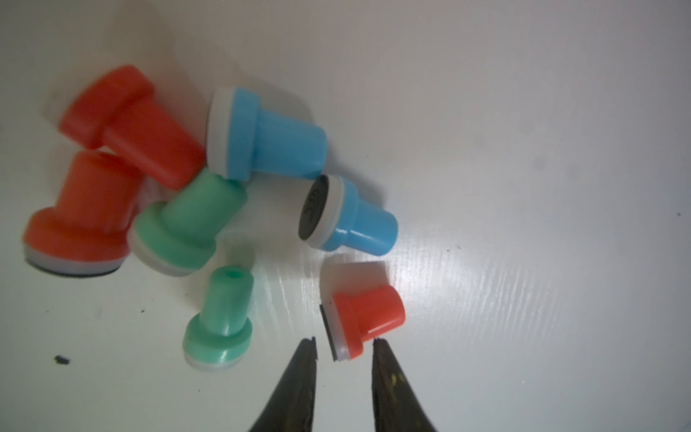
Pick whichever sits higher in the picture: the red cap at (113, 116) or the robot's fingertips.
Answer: the red cap at (113, 116)
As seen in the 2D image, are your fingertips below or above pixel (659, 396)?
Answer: above
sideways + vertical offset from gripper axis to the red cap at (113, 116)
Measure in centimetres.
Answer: left by 6.5 / up by 8.1
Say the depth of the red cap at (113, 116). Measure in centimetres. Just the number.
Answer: 6.8
